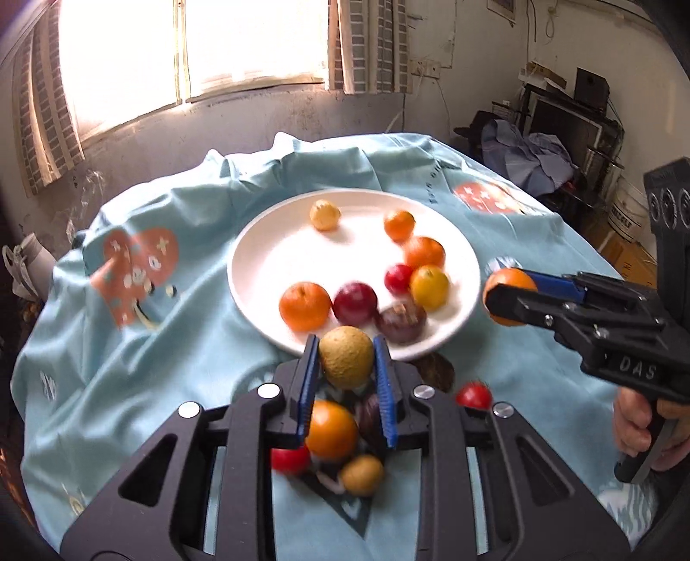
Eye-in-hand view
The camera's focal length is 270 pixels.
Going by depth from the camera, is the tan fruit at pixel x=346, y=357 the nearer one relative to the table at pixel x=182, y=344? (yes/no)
yes
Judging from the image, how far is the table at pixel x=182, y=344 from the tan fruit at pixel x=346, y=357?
It comes to 0.186 m.
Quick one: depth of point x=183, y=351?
It's 0.204 m away.
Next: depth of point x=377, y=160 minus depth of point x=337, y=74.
-0.339 m.
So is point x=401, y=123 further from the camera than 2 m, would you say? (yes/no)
no
